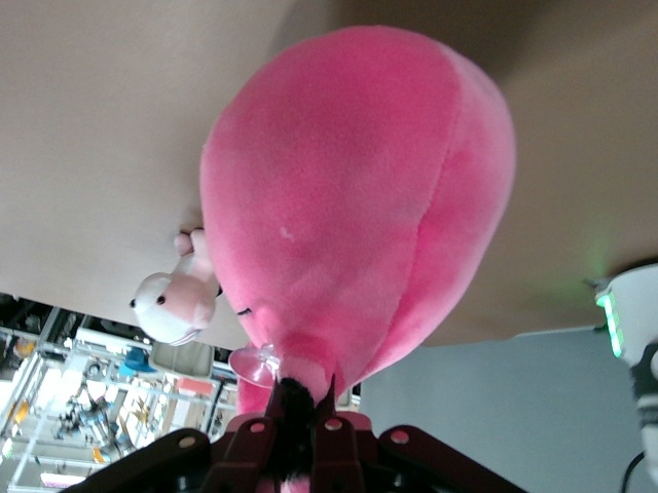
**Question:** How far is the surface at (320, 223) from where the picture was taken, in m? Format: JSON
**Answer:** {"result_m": 0.13}

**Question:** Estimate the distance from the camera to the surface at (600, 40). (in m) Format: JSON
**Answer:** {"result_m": 0.24}

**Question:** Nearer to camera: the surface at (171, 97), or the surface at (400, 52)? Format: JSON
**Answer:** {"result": "surface at (400, 52)"}

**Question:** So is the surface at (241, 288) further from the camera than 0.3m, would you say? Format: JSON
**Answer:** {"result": false}

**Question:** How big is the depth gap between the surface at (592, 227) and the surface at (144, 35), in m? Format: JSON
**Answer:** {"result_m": 0.12}

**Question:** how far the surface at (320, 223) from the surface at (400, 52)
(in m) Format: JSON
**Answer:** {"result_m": 0.07}

